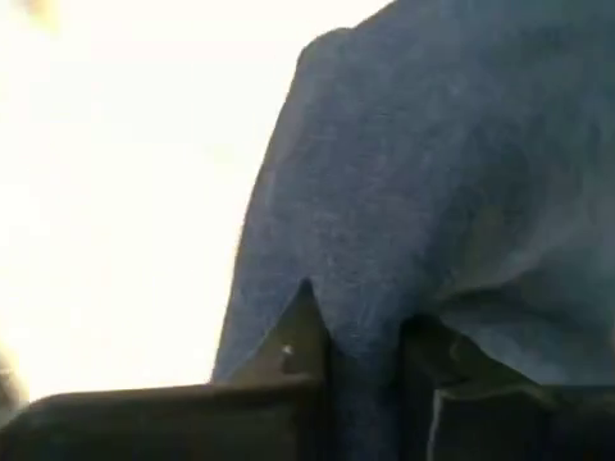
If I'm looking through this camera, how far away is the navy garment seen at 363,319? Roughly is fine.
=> 3 inches.
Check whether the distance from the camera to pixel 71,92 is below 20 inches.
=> Yes.
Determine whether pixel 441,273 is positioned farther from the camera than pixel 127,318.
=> No.
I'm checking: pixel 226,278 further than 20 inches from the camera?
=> No.
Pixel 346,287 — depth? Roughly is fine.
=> 3 inches.
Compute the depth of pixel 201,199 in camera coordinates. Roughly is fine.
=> 9 inches.
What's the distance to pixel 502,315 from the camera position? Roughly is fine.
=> 5 inches.
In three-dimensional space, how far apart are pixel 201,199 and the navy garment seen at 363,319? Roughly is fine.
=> 7 inches.
